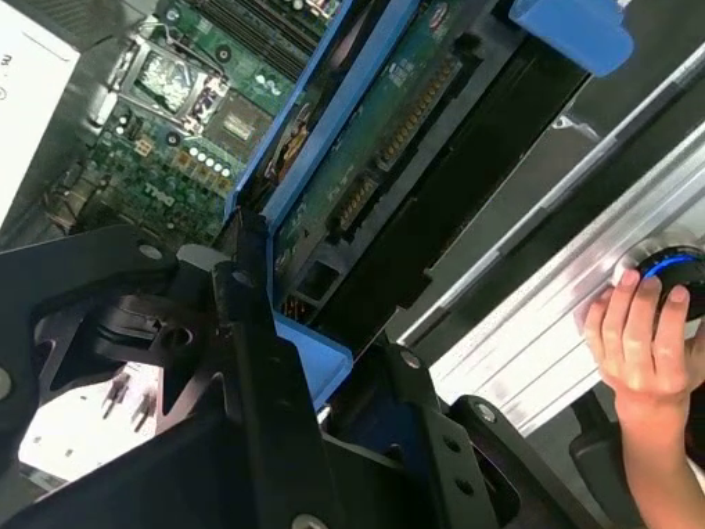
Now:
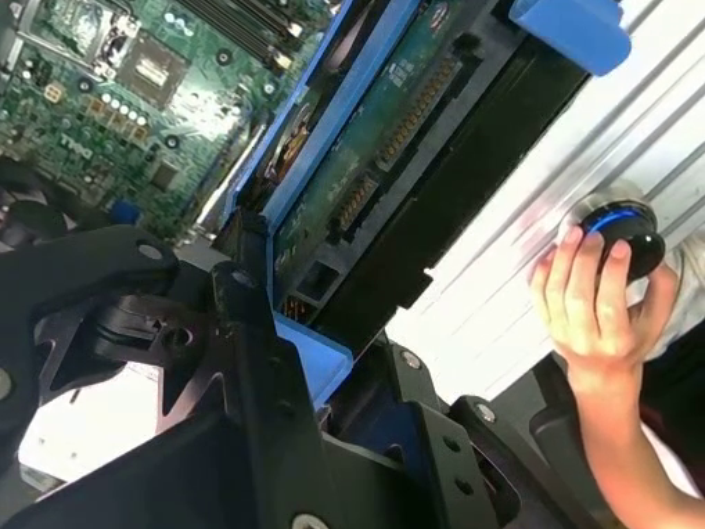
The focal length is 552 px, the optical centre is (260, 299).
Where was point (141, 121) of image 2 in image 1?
[226, 172]
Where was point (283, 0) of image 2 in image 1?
hidden
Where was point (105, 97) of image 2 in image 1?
[193, 151]
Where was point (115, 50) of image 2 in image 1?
[205, 107]
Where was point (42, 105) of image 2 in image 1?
[129, 157]
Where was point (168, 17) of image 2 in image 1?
[259, 78]
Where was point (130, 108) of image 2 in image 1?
[215, 161]
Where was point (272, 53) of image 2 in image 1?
hidden
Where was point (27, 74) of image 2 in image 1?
[120, 129]
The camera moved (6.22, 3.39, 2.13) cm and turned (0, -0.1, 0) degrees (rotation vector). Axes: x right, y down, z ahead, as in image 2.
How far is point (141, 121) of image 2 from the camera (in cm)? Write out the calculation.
Same point in image 1: (226, 172)
Lens distortion: small
Without the rotation = (226, 172) rotated by (0, 0.1, 0) degrees = (227, 172)
Shift in x = 227 − 141 = 86 px
Pixels from centre = 227 − 260 = -33 px
Depth = (focal length × move right − pixels from centre × move ahead) / shift = (552 × 6.22 − (-33) × 2.13) / 86 = (3433.44 − (-70.29)) / 86 = 3503.73 / 86 = 40.7 cm
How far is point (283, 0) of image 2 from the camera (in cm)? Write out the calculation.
Same point in image 1: hidden, so can't triangulate
Depth ≈ 35.9 cm
